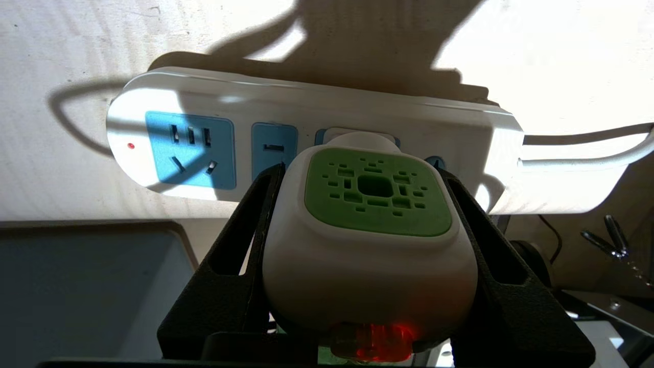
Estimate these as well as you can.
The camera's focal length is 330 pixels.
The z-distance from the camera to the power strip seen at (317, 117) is 129mm.
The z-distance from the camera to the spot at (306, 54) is 154mm.
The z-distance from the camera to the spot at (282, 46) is 151mm.
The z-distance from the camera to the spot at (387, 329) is 75mm.
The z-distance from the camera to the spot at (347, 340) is 73mm.
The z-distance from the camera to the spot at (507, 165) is 143mm.
